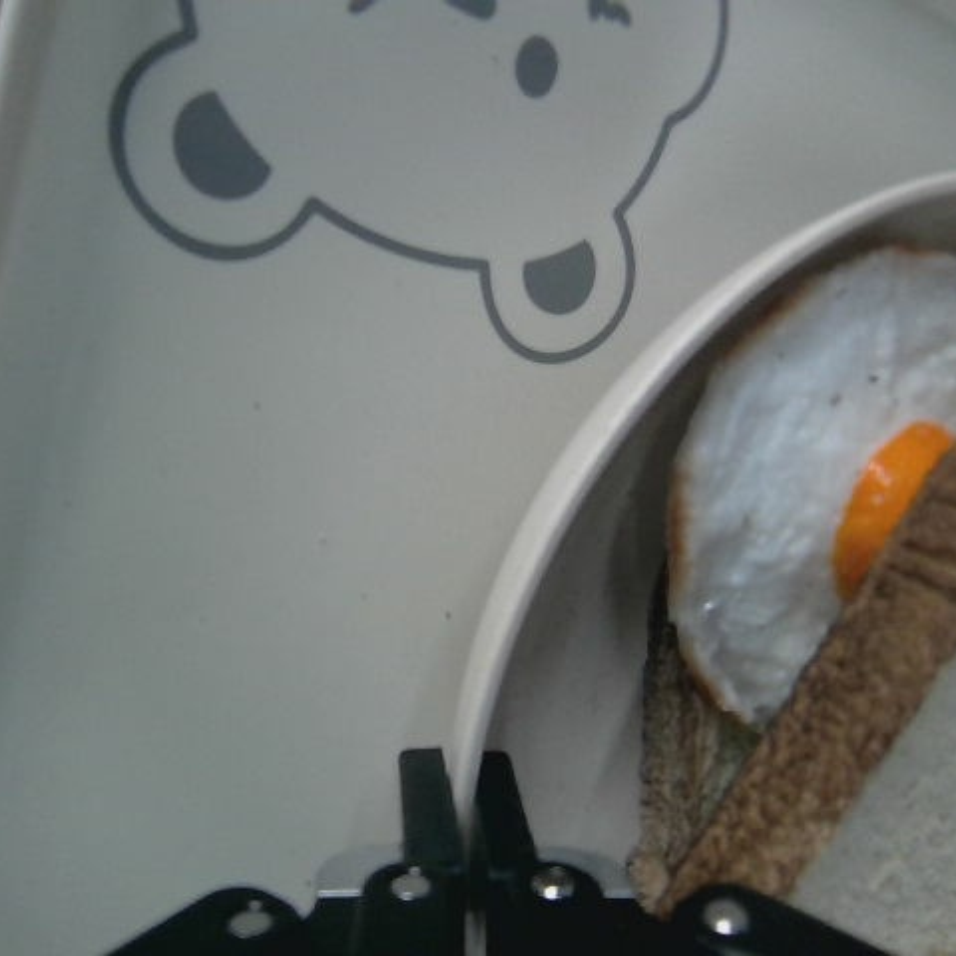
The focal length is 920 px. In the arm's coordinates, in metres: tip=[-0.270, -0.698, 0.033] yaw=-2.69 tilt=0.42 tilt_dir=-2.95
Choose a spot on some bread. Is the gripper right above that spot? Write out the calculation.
Bread: pixel (797, 815)
Spot straight below the gripper: (374, 728)
Error right in the image ≈ 0.042 m
Error up in the image ≈ 0.007 m, ignoring height (the point only appears below the landing spot because of the viewpoint)
Image right, in the arm's axes = (cos(yaw), sin(yaw)) = (cos(-2.69), sin(-2.69)) = (-0.900, -0.436)
Image up, in the arm's axes = (-sin(yaw), cos(yaw)) = (0.436, -0.900)
Move = error right × image right + error up × image up = 0.042 × (-0.900, -0.436) + 0.007 × (0.436, -0.900) = (-0.035, -0.025) m
Goal = tip + move = (-0.270, -0.698) + (-0.035, -0.025) = (-0.305, -0.723) m
Distance to move = √((-0.035)² + (-0.025)²) = 0.043 m
Lined up (within 0.02 m)? 0.043 ≥ 0.02, so no
